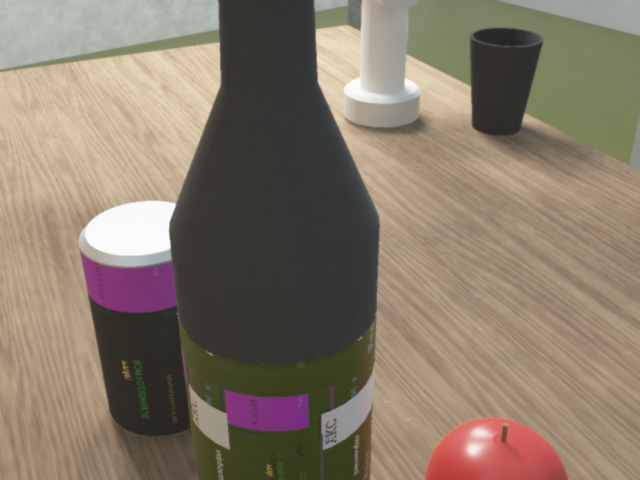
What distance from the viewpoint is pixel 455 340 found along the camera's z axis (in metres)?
0.52

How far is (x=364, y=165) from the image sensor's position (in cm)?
76.6

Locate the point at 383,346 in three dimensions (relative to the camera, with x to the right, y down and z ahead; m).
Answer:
(0.042, 0.071, 0.517)

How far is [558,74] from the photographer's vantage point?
3.66 meters

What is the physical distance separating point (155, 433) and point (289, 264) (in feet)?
0.76

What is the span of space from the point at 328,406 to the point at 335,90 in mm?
717

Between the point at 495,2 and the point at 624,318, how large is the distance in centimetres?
470.8

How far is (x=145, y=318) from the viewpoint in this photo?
1.307 feet

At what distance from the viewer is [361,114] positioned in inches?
33.16

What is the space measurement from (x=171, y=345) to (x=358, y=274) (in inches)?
7.02

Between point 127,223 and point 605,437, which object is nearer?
point 127,223

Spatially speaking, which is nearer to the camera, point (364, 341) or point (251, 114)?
point (251, 114)

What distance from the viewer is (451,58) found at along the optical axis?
3.88 m

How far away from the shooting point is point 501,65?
784mm

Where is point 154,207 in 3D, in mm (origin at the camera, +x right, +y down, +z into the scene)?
(-91, -18, 428)

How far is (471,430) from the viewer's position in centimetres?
36.6

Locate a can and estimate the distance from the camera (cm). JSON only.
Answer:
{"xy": [137, 317], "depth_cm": 39.8}
